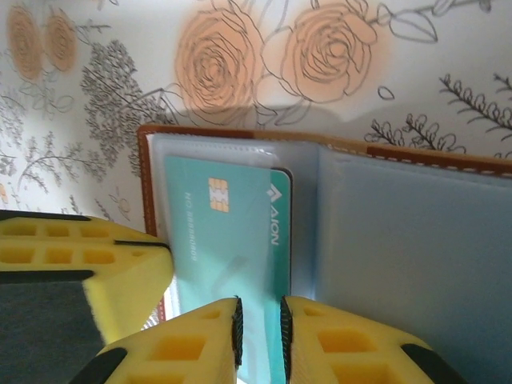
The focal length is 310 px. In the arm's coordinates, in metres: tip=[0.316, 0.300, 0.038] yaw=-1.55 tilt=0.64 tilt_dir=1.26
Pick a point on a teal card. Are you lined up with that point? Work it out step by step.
Teal card: pixel (228, 241)
Where the gripper would land if lowered vertically: (274, 299)
Gap right in the picture: about -0.019 m
Gap up in the picture: about 0.016 m
Picture right, in the arm's axes = (cos(yaw), sin(yaw)) = (cos(-1.55), sin(-1.55)) = (0.021, -1.000)
Picture up, in the arm's axes = (-sin(yaw), cos(yaw)) = (1.000, 0.021)
Move = gap right * picture right + gap up * picture up = -0.019 * (0.021, -1.000) + 0.016 * (1.000, 0.021) = (0.016, 0.019) m
Goal = tip + move = (0.316, 0.300) + (0.016, 0.019) = (0.332, 0.319) m
Distance to move = sqrt(0.016^2 + 0.019^2) = 0.025 m
Lined up (within 0.02 m)? 0.025 >= 0.02, so no
